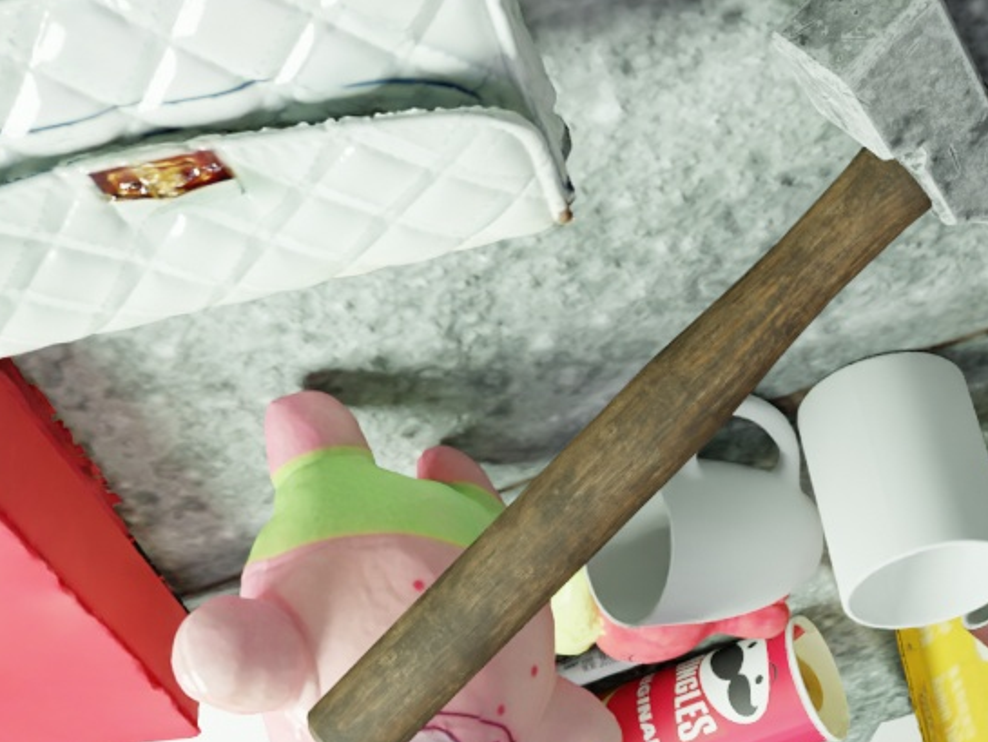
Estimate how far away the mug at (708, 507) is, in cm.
71.1
